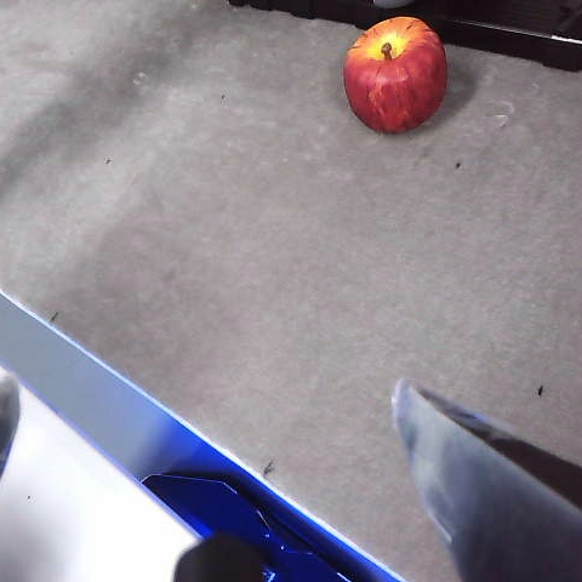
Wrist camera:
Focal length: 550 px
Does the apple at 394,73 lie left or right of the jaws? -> right
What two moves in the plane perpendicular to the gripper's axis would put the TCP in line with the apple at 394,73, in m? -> right by 0.122, up by 0.074
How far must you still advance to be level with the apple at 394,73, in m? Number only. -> 0.276
